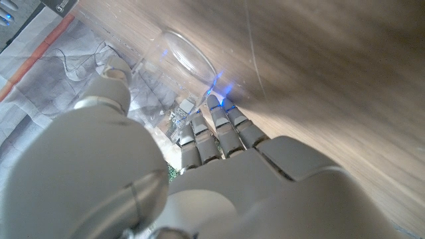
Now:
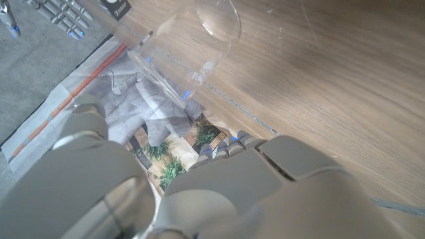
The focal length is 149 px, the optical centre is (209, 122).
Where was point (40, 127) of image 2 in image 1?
out of view
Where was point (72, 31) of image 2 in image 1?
out of view
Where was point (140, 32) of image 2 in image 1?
[91, 17]
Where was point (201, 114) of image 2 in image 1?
[174, 101]
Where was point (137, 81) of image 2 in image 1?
[98, 65]
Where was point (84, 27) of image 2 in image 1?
[11, 9]
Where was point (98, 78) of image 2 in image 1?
[44, 59]
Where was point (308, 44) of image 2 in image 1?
[266, 110]
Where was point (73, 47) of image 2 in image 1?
out of view
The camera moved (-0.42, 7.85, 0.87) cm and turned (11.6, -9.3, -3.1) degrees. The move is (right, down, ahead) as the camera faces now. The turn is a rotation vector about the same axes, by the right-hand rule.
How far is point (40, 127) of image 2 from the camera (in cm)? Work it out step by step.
In image 1: out of view, so can't triangulate
Estimated depth: about 78.6 cm
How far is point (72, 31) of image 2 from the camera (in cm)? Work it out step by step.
In image 1: out of view, so can't triangulate
Estimated depth: about 42.6 cm
